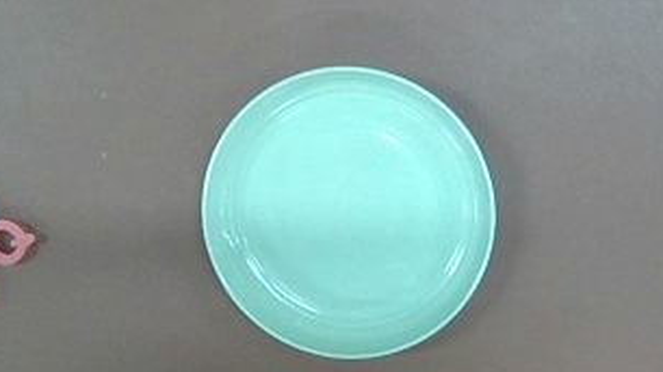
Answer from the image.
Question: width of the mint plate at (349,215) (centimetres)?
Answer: 20 centimetres

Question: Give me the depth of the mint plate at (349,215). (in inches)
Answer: 23 inches

